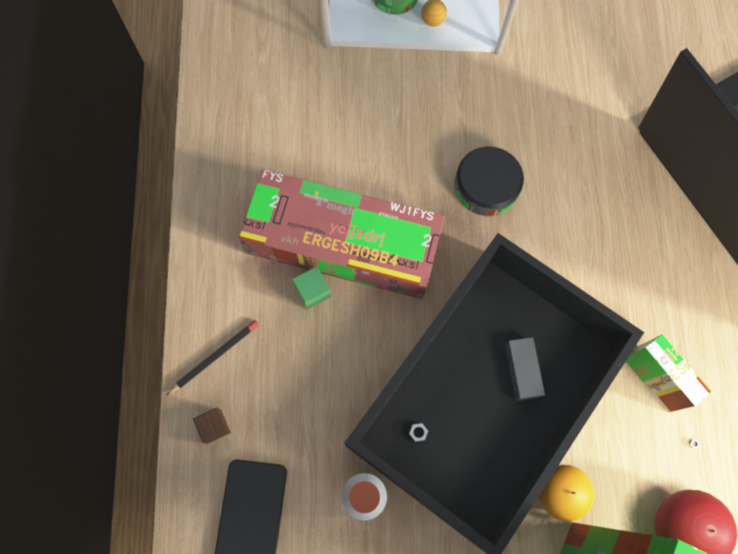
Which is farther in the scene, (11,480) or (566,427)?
(11,480)

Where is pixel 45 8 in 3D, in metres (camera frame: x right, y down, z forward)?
(-0.520, -0.431, 1.184)

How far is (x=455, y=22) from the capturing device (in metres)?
1.02

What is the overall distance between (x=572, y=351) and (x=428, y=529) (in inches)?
10.77

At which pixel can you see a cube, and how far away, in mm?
(312, 288), 888 mm

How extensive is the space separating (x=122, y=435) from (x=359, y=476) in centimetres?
90.6

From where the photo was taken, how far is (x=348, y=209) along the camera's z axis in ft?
2.92

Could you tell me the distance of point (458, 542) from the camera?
84.3 centimetres

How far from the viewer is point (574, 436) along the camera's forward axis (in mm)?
803

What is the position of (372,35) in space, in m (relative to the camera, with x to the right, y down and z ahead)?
(0.005, -0.330, 1.009)

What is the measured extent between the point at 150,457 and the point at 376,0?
3.273ft

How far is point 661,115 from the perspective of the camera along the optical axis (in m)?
0.90

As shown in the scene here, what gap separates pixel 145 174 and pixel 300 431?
3.233ft

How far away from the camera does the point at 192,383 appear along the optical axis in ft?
2.92

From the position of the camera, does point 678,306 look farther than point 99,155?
No

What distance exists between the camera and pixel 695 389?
0.82 m

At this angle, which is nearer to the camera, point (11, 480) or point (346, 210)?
point (346, 210)

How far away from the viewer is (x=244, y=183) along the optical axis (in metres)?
0.96

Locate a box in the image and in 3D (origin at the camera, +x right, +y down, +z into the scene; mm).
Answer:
(341,234), at (-32, -51, 880)
